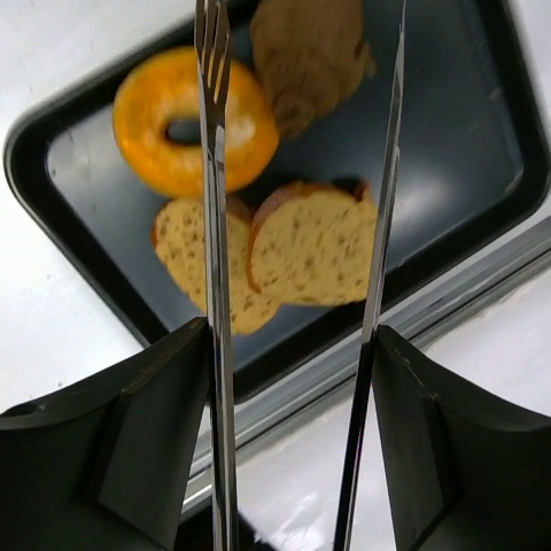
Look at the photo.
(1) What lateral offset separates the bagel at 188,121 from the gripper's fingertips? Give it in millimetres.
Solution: Left by 71 mm.
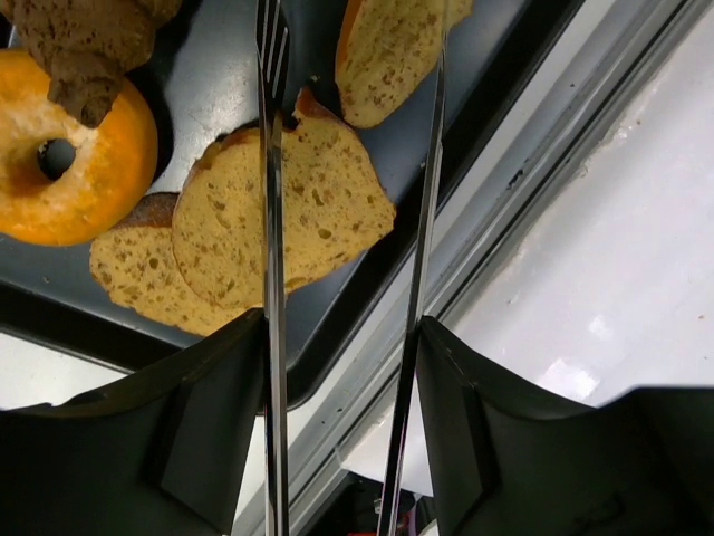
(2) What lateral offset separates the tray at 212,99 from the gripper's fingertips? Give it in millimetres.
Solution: Left by 70 mm.
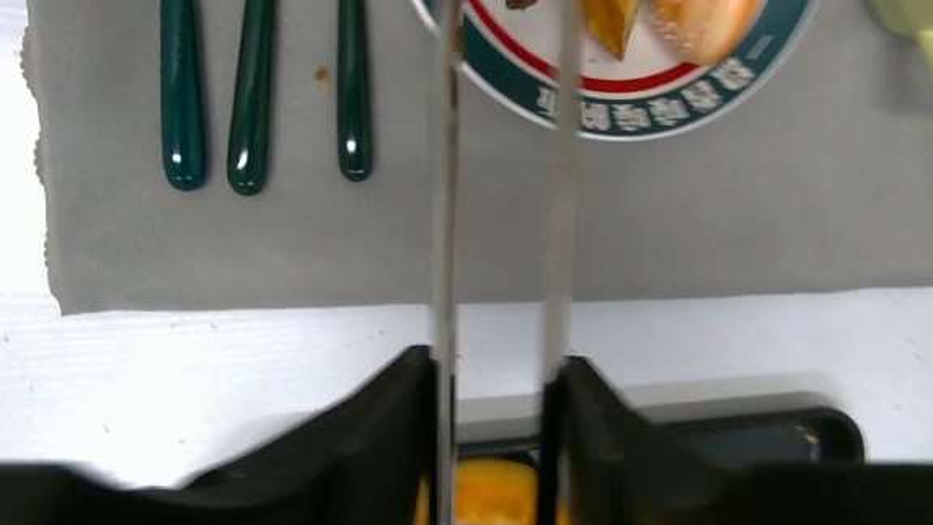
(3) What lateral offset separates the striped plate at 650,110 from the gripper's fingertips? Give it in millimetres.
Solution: Right by 62 mm.
